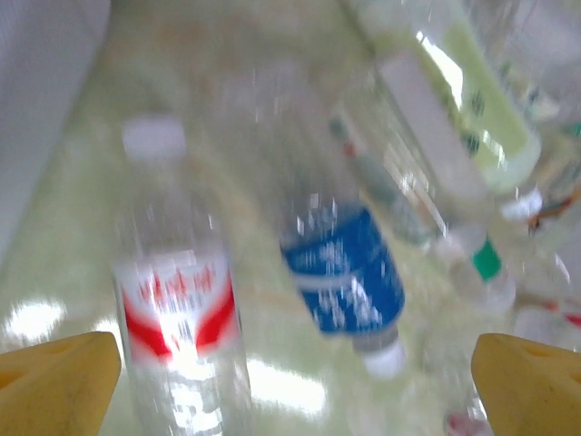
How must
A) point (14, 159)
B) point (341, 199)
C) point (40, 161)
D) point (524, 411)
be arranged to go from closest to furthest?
1. point (524, 411)
2. point (14, 159)
3. point (40, 161)
4. point (341, 199)

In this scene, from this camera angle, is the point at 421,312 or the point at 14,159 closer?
the point at 14,159

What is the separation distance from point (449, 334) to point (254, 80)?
26.0 centimetres

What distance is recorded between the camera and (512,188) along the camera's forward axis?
259 mm

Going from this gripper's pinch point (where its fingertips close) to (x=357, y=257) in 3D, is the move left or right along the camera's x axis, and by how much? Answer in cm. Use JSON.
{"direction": "right", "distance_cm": 3.6}

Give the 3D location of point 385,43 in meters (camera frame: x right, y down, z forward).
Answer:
(0.065, -0.119, 0.242)

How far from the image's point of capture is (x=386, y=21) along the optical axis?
0.230 metres

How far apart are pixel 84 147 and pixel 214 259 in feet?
0.350

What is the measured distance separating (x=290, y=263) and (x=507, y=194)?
0.587ft

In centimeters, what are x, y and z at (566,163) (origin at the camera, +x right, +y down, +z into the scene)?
(26.3, -5.2, 33.7)

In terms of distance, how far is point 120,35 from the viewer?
21.1 centimetres

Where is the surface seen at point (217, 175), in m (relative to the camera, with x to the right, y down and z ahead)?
(-0.048, -0.028, 0.235)

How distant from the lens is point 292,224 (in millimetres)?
225

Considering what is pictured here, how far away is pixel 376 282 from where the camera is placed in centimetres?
20.6

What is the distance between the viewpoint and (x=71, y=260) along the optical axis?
21.0cm

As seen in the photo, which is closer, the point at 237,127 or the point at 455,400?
the point at 237,127

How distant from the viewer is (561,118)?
0.332 meters

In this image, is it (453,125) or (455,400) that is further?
(455,400)

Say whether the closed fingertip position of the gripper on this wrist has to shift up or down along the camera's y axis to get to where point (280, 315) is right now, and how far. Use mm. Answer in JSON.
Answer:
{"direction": "down", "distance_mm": 40}

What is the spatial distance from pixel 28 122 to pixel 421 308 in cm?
29.2

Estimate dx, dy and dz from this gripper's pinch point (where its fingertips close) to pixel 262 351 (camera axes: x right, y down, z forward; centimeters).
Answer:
(-2.1, 6.5, 15.7)

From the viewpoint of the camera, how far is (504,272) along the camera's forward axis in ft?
0.859

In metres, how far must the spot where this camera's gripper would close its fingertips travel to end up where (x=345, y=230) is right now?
0.112

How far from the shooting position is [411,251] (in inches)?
11.31

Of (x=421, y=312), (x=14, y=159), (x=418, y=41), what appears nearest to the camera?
(x=14, y=159)

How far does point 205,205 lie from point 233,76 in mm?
87

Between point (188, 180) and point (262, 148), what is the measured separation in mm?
54
